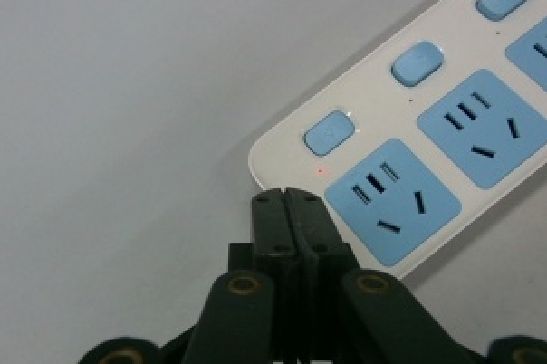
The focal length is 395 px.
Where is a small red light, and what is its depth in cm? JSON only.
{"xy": [319, 171], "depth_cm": 14.2}
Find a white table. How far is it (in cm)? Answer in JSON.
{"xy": [49, 112], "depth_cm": 19.9}
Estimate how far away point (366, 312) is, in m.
0.064
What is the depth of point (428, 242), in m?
0.130
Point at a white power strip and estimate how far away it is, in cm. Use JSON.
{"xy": [294, 161], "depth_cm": 14.5}
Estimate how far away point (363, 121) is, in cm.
14.4
